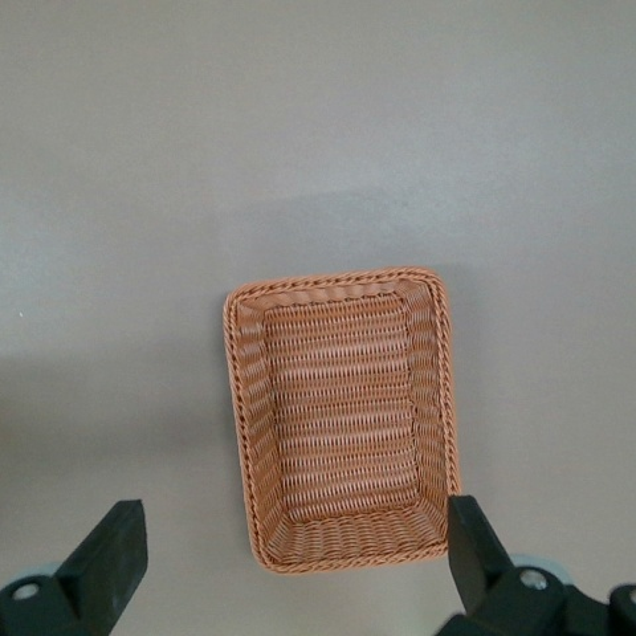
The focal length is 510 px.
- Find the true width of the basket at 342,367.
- Looks like 243 millimetres.
